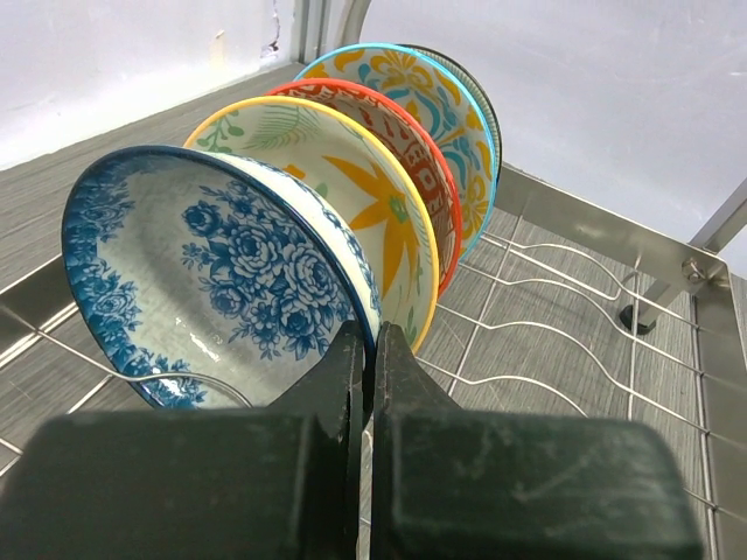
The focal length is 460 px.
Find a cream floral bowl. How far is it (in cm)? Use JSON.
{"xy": [301, 137], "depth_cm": 17.1}
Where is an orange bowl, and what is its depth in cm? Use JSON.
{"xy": [371, 110], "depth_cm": 17.9}
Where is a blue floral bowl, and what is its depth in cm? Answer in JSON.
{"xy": [211, 267], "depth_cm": 17.3}
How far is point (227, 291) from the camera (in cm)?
17.7
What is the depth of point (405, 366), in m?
0.104
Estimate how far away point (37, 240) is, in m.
0.274
